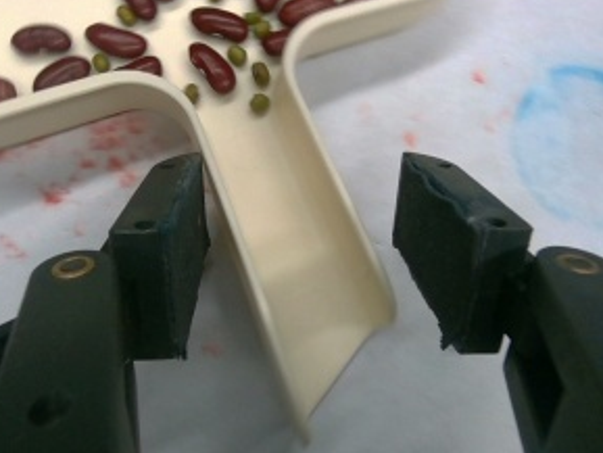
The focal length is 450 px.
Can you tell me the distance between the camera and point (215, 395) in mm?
104

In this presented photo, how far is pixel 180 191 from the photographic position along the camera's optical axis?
8.0cm

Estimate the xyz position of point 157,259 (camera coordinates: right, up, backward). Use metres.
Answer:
(-0.022, -0.005, -0.069)

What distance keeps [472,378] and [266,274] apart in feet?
0.187

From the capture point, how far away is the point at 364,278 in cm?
11.4

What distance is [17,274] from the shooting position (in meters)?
0.102

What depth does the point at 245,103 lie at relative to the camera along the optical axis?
12.0 centimetres

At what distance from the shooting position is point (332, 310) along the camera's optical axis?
0.112m

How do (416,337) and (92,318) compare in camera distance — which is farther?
(416,337)

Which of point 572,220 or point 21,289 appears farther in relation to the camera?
point 572,220

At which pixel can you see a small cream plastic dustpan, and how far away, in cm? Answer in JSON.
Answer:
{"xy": [295, 228], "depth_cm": 11.5}

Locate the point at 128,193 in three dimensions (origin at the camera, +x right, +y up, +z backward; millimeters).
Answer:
(-43, 8, -110)

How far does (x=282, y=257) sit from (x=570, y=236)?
0.258 feet

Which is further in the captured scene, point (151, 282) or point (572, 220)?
point (572, 220)

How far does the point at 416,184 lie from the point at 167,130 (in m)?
0.064

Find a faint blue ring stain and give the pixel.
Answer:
(587, 142)

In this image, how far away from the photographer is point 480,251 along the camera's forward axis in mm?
73

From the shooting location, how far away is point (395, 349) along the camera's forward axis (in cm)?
11.3

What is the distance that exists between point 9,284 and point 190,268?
0.051 metres
